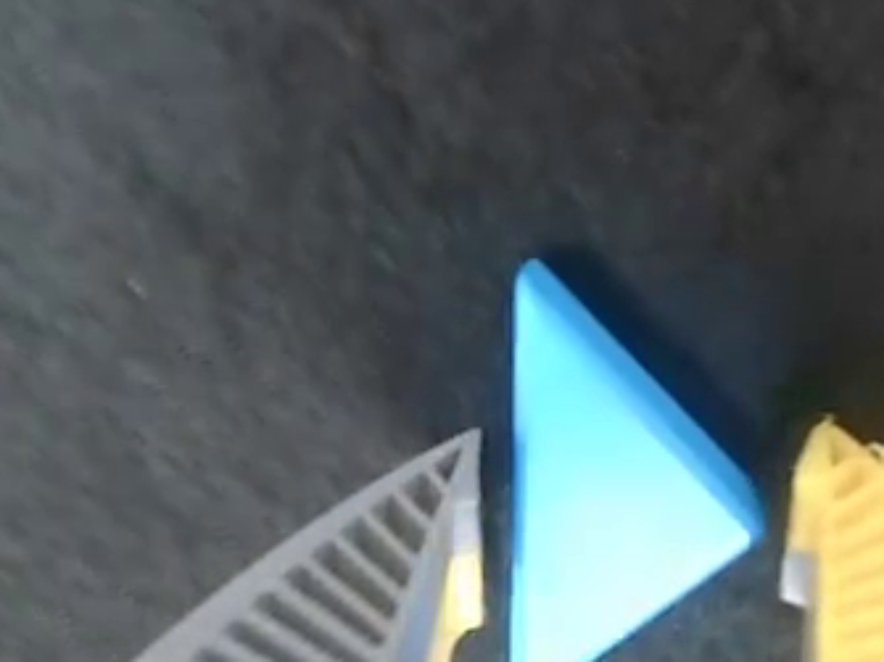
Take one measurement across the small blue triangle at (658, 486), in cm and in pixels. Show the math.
Real size ≈ 2.1 cm
Endpoints: (513, 485), (754, 487)
Size in pixels = √((754 - 513)² + (487 - 485)²) = 241 px
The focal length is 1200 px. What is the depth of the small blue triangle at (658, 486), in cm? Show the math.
Distance = focal length × real size / size in pixels = 1200 × 2.1 / 241 = 10.5 cm
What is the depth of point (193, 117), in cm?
10.6
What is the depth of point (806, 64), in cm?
9.7
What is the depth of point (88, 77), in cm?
10.6
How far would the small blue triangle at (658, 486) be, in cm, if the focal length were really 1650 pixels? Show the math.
Distance = focal length × real size / size in pixels = 1650 × 2.1 / 241 = 14.4 cm
